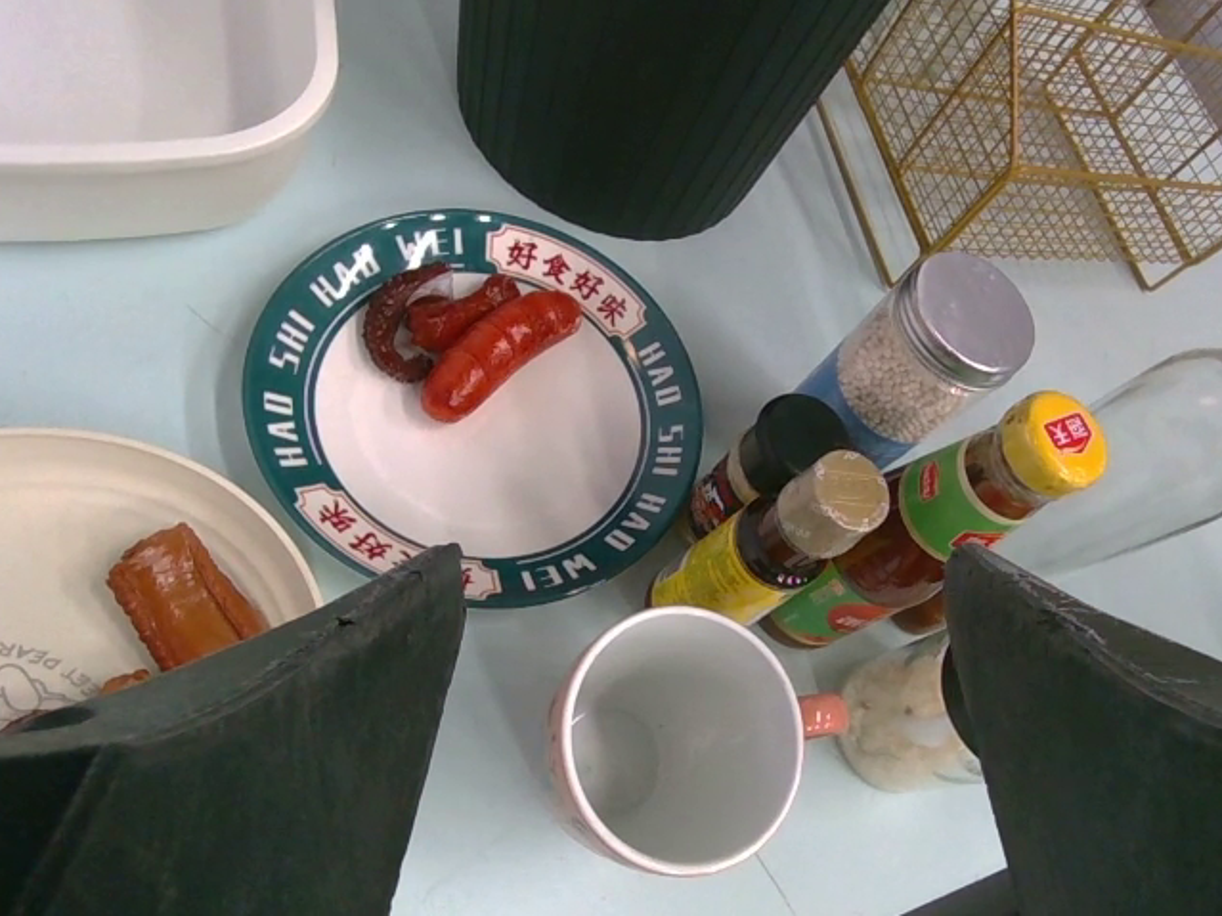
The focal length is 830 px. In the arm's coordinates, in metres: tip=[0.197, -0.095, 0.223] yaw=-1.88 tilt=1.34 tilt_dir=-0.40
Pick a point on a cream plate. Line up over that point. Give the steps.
Cream plate: at (27, 505)
Spot straight below the gripper: (565, 685)
Gap right in the picture ≈ -0.183 m
Gap up in the picture ≈ 0.067 m
Picture right, in the arm's axes = (cos(yaw), sin(yaw)) = (cos(-1.88), sin(-1.88)) = (-0.304, -0.953)
Picture up, in the arm's axes = (-sin(yaw), cos(yaw)) = (0.953, -0.304)
Move = gap right × picture right + gap up × picture up = -0.183 × (-0.304, -0.953) + 0.067 × (0.953, -0.304) = (0.119, 0.154) m
New position = tip + move = (0.197, -0.095) + (0.119, 0.154) = (0.316, 0.059) m
Distance to move = √(0.119² + 0.154²) = 0.195 m
Lined up already (within 0.02 m)? 0.195 ≥ 0.02, so no
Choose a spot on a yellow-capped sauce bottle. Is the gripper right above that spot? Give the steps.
Yellow-capped sauce bottle: at (758, 557)
Spot straight below the gripper: (565, 685)
Gap right in the picture ≈ 0.064 m
Gap up in the picture ≈ 0.048 m
Picture right, in the arm's axes = (cos(yaw), sin(yaw)) = (cos(-1.88), sin(-1.88)) = (-0.304, -0.953)
Picture up, in the arm's axes = (-sin(yaw), cos(yaw)) = (0.953, -0.304)
Move = gap right × picture right + gap up × picture up = 0.064 × (-0.304, -0.953) + 0.048 × (0.953, -0.304) = (0.026, -0.076) m
New position = tip + move = (0.197, -0.095) + (0.026, -0.076) = (0.223, -0.171) m
Distance to move = √(0.026² + (-0.076)²) = 0.080 m
Lined up (within 0.02 m)? 0.080 ≥ 0.02, so no
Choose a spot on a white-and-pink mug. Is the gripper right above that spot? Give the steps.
White-and-pink mug: at (679, 719)
Spot straight below the gripper: (565, 685)
Gap right in the picture ≈ 0.057 m
Gap up in the picture ≈ 0.001 m
Picture right, in the arm's axes = (cos(yaw), sin(yaw)) = (cos(-1.88), sin(-1.88)) = (-0.304, -0.953)
Picture up, in the arm's axes = (-sin(yaw), cos(yaw)) = (0.953, -0.304)
Move = gap right × picture right + gap up × picture up = 0.057 × (-0.304, -0.953) + 0.001 × (0.953, -0.304) = (-0.016, -0.055) m
New position = tip + move = (0.197, -0.095) + (-0.016, -0.055) = (0.181, -0.150) m
Distance to move = √((-0.016)² + (-0.055)²) = 0.057 m
Lined up (within 0.02 m)? 0.057 ≥ 0.02, so no
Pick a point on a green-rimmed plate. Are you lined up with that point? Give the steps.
Green-rimmed plate: at (545, 484)
Spot straight below the gripper: (565, 685)
Gap right in the picture ≈ 0.003 m
Gap up in the picture ≈ 0.108 m
Picture right, in the arm's axes = (cos(yaw), sin(yaw)) = (cos(-1.88), sin(-1.88)) = (-0.304, -0.953)
Picture up, in the arm's axes = (-sin(yaw), cos(yaw)) = (0.953, -0.304)
Move = gap right × picture right + gap up × picture up = 0.003 × (-0.304, -0.953) + 0.108 × (0.953, -0.304) = (0.102, -0.036) m
New position = tip + move = (0.197, -0.095) + (0.102, -0.036) = (0.299, -0.131) m
Distance to move = √(0.102² + (-0.036)²) = 0.108 m
Lined up (within 0.02 m)? 0.108 ≥ 0.02, so no
